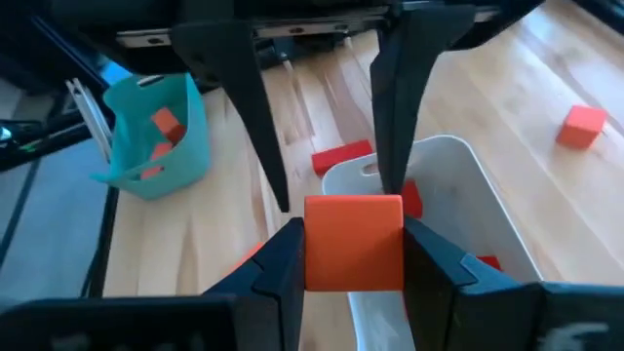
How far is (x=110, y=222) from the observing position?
1.486 ft

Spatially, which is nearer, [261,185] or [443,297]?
[443,297]

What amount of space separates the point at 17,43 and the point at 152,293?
15.63 inches

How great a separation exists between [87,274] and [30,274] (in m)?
1.574

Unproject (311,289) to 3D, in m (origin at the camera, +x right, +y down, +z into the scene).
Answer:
(-0.002, 0.034, 0.094)

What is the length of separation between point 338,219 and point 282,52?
1.577ft

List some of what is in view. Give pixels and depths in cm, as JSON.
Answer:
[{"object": "white bin", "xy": [458, 209], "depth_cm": 33.3}, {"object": "orange-red cube", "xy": [353, 242], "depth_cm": 9.5}]

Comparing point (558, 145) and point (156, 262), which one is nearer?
point (558, 145)

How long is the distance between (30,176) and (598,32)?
2609 mm

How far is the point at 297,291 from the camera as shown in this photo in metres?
0.088

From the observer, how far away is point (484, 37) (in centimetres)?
14.2

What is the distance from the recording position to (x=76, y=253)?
1.498m

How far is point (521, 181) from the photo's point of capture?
0.333m

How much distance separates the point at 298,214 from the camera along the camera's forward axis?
0.382 m

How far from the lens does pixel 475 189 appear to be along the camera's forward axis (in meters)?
0.291

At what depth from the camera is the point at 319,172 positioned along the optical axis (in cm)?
39.8

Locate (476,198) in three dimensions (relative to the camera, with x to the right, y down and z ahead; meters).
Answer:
(0.148, 0.020, 0.294)

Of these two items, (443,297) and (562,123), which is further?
(562,123)
